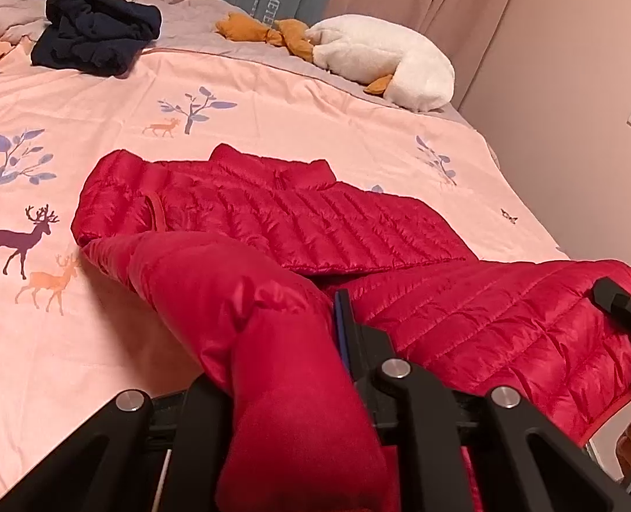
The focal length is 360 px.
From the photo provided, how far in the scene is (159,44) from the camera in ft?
2.221

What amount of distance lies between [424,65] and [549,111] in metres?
0.679

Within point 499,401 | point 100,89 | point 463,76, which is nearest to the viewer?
point 499,401

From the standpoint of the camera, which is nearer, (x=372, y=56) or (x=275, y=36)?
(x=372, y=56)

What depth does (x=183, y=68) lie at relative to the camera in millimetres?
687

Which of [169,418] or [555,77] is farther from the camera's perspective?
[555,77]

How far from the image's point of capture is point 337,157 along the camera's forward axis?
0.667m

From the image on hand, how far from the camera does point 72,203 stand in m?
0.350

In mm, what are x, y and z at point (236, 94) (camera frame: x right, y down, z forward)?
(-180, -361, 734)

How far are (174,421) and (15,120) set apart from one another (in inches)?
24.27

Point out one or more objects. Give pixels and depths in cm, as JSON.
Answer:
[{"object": "dark navy garment", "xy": [94, 33], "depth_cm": 53.7}, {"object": "white plush goose", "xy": [379, 60], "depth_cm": 87.8}, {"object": "pink bedspread", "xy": [30, 355], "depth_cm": 21.6}]

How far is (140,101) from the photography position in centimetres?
57.5

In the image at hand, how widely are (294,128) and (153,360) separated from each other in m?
0.567

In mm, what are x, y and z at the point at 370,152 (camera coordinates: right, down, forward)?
(118, -220, 736)

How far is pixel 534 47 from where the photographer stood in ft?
3.796

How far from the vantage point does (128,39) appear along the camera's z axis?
0.593 m

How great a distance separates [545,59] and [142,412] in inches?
66.14

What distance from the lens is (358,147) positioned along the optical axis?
2.414 feet
